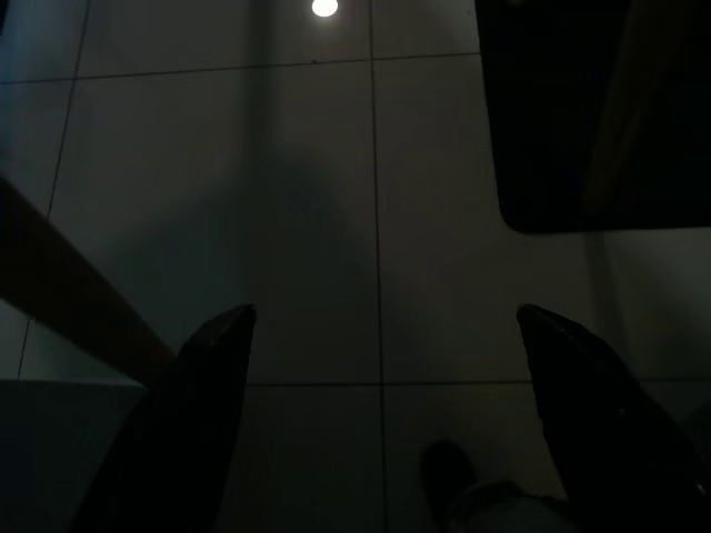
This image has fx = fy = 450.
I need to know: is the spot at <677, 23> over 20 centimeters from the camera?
Yes.
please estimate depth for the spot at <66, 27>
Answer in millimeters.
940
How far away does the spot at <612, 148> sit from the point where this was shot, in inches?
21.5
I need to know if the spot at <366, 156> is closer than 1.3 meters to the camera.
Yes.
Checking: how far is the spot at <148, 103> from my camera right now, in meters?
0.868
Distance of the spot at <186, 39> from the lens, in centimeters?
90.1
